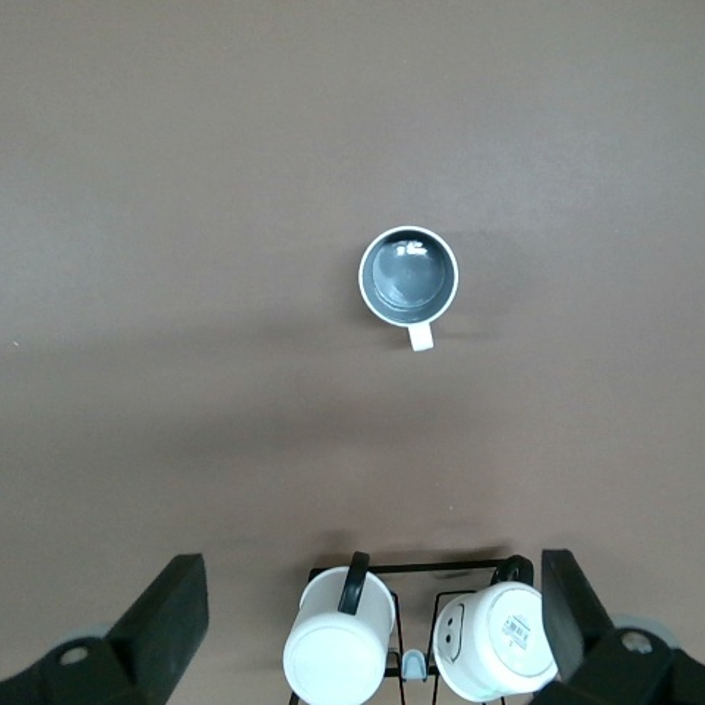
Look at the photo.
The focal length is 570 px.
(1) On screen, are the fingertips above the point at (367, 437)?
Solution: No.
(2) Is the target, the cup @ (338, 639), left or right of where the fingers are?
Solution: The cup @ (338, 639)? left.
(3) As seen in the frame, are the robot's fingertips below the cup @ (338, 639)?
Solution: No.
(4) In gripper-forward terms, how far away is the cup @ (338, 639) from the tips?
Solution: 11.8 in or so.
